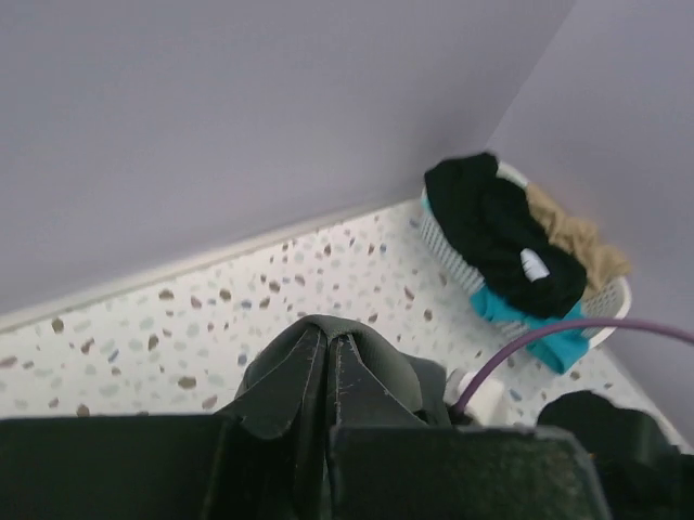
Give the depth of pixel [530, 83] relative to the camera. 73.6 cm
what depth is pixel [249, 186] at 58.2 cm
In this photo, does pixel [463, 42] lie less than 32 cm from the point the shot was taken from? no
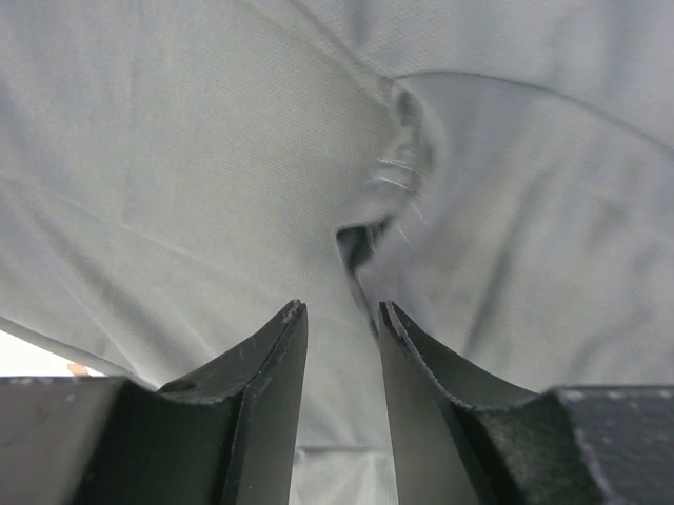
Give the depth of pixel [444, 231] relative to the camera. 16.4 cm
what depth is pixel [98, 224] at 19.6 cm
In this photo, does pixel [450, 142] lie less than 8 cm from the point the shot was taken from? no
